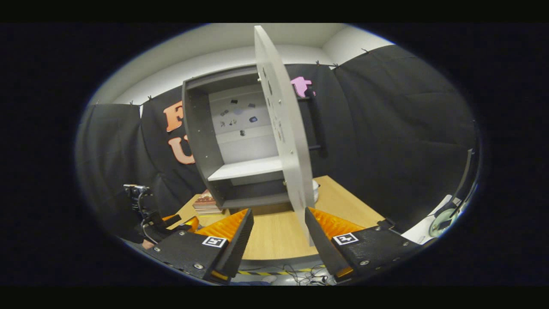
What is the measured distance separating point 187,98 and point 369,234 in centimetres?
79.8

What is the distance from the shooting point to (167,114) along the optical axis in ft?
3.212

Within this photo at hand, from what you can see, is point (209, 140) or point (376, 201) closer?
point (209, 140)

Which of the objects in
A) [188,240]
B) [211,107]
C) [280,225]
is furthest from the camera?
[211,107]

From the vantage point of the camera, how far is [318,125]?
3.761ft

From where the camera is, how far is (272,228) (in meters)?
0.625

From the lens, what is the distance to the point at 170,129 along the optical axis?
102.0 cm

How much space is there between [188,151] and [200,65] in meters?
1.116

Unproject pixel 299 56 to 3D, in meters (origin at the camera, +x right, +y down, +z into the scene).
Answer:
(0.253, -1.201, 1.024)

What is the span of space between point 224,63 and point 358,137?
163.8 cm

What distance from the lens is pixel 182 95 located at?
48.8 cm

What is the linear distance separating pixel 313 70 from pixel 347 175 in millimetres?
1248

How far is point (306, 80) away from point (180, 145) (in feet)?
4.540

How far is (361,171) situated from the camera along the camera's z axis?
3.857ft

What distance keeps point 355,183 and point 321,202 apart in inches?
30.52

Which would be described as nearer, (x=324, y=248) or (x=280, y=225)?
(x=324, y=248)

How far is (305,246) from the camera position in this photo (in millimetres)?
457

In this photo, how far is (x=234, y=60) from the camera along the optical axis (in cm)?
104.7

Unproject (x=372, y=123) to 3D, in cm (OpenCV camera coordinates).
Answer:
(86.5, -34.3, 94.5)

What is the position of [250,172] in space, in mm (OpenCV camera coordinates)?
(-121, 79, 647)

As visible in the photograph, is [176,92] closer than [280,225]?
No

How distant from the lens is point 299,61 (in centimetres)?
103.7

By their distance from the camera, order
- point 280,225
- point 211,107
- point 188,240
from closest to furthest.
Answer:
point 188,240 < point 280,225 < point 211,107
